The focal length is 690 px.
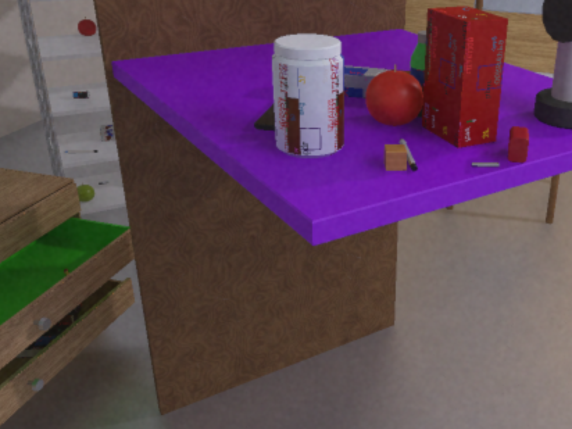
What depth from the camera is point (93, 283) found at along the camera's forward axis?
1690mm

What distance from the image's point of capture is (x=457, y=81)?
2.832 feet

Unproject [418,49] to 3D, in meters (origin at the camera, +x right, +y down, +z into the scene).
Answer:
(0.190, -0.238, 0.977)

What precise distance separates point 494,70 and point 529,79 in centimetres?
36.3

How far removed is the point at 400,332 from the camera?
6.288 feet

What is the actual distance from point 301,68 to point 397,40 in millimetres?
708

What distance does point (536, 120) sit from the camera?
3.239 feet

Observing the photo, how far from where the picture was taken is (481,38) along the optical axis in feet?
2.74

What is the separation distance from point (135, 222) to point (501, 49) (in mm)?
872

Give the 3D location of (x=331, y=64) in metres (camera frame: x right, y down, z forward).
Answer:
(0.054, -0.179, 0.825)

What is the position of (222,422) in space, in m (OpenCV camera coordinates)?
(-0.142, 0.484, 1.653)

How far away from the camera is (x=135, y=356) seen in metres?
1.90

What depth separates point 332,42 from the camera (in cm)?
84.0

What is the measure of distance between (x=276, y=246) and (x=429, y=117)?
2.526 ft

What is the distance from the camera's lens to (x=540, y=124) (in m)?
0.97

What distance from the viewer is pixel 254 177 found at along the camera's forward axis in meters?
0.83

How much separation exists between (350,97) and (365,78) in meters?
0.04
